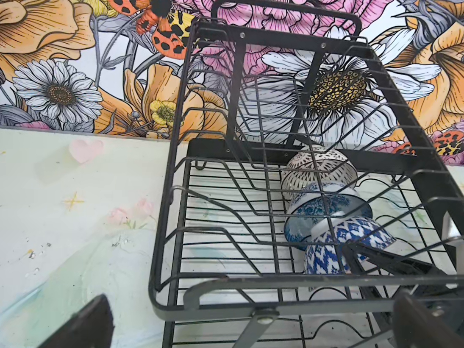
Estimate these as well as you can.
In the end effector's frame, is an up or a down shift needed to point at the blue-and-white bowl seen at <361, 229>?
down
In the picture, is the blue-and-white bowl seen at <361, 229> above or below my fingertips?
above
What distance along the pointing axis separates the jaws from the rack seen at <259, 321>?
3.0 cm
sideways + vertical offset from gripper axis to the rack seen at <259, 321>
0.4 cm to the right; 4.8 cm down
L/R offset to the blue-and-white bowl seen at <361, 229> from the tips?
13.3 cm to the right
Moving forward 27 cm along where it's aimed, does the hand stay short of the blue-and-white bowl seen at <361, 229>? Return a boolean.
false
